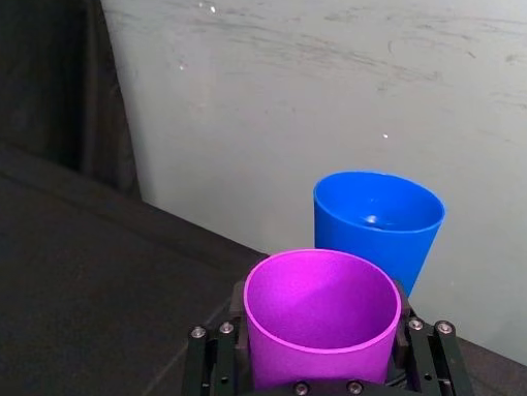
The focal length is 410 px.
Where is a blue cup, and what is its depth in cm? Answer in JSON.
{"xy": [381, 218], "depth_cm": 21.8}
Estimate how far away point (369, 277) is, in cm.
15.2
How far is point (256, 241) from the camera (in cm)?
86.3
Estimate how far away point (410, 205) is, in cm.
21.3
